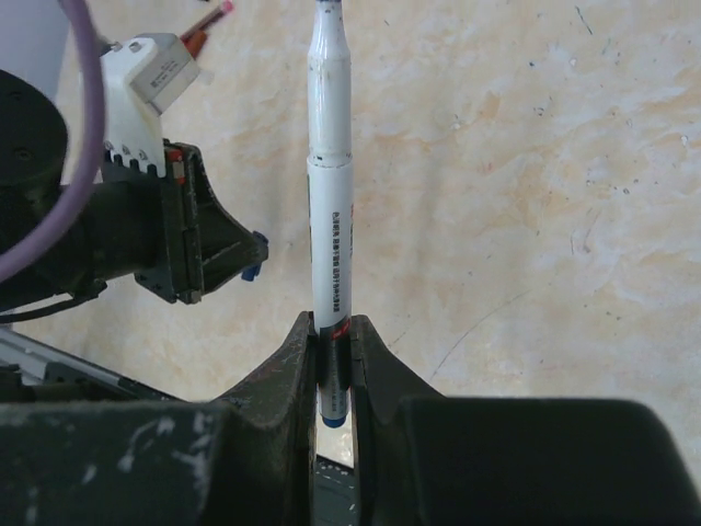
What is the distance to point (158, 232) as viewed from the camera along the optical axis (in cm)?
25.3

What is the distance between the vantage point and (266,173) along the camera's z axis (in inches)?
16.05

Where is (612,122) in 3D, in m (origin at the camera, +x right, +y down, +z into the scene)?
(0.162, -0.089, 0.262)

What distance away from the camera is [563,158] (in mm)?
274

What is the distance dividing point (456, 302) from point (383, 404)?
0.758 ft

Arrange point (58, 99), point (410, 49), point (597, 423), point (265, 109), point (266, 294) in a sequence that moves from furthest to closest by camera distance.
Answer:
point (58, 99)
point (265, 109)
point (266, 294)
point (410, 49)
point (597, 423)

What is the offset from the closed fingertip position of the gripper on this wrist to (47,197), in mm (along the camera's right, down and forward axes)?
(-116, -47, 19)

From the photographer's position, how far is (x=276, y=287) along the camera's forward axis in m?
0.384

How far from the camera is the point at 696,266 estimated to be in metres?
0.232

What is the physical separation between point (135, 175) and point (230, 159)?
0.627ft

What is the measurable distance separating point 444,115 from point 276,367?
0.899ft

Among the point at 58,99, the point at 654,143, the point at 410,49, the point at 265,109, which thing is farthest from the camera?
the point at 58,99

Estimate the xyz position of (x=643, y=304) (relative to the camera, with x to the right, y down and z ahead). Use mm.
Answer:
(167, 21, 242)

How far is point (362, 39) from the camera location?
1.211 ft

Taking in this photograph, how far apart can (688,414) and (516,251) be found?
127 millimetres

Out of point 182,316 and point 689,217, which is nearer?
point 689,217

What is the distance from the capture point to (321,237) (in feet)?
0.326

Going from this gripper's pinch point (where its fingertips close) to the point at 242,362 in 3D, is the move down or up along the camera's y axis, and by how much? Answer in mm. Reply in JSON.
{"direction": "down", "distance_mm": 68}

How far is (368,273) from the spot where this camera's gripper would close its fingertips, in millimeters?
189

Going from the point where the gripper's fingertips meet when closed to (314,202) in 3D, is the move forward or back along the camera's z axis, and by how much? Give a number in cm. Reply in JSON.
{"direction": "back", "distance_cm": 5.4}

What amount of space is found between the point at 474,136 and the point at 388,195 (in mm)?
77

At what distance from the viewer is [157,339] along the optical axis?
0.461m

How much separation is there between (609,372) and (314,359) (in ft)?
0.680

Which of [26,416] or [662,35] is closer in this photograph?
[26,416]

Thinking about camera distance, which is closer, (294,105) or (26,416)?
(26,416)

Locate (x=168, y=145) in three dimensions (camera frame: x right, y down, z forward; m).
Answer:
(-0.107, -0.071, 0.251)

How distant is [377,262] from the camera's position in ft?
1.097
